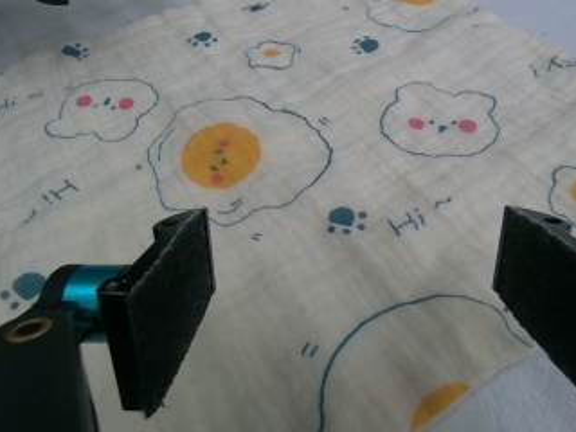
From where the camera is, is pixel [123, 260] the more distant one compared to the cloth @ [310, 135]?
nope
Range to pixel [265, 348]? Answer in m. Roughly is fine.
0.13 m
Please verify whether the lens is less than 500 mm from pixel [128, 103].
yep
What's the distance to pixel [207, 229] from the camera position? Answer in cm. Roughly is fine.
10 cm
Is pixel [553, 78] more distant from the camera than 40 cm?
nope
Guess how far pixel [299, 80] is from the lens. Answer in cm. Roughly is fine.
21 cm
